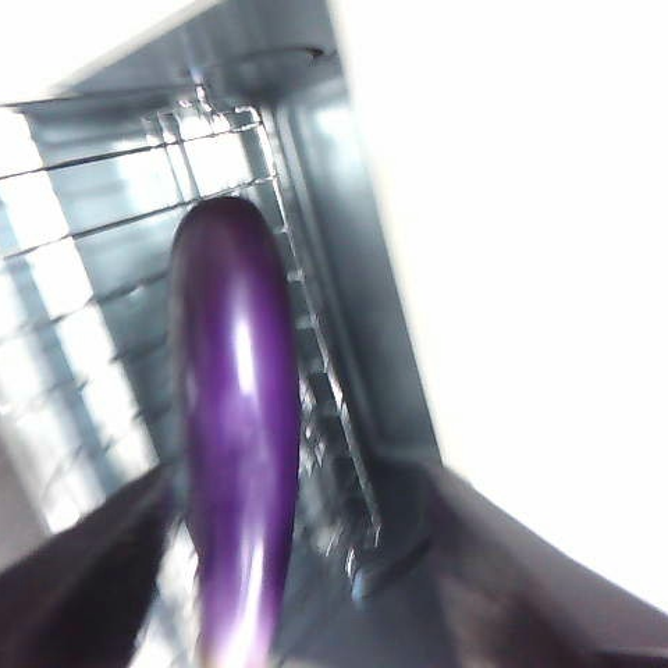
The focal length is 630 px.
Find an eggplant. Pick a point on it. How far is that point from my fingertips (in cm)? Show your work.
Where the fingertips would meet: pixel (299, 482), depth ≈ 12.3 cm
Eggplant: pixel (234, 416), depth ≈ 21.7 cm
Ahead = object depth - fingertip depth = 21.7 - 12.3 = 9.4 cm
Right of the fingertips ≈ -2.2 cm
Down from the fingertips ≈ 0.0 cm
Total distance = √(ahead² + right² + down²) = √(9.4² + (-2.2)² + 0.0²) = 9.7 cm
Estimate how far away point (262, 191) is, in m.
0.33
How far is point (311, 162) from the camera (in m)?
0.34
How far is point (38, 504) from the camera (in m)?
0.27
